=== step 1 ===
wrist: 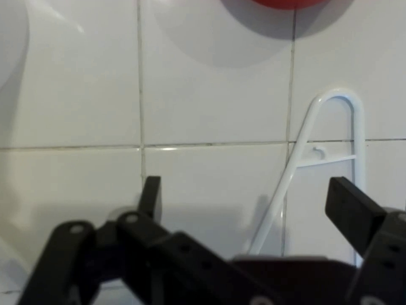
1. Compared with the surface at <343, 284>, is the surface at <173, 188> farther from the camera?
Yes.
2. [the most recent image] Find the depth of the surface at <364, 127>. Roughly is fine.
26 centimetres.
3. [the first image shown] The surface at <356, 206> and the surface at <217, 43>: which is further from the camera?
The surface at <217, 43>.
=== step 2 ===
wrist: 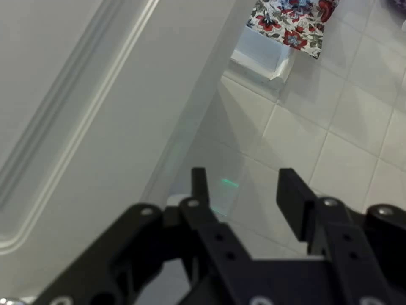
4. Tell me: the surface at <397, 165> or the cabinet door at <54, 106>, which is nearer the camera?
The cabinet door at <54, 106>.
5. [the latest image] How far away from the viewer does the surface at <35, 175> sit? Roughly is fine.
17 centimetres.
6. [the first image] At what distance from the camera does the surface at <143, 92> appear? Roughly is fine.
23 centimetres.
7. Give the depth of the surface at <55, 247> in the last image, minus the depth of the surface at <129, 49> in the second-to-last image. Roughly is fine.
-5 centimetres.
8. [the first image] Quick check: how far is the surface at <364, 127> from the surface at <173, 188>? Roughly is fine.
16 centimetres.
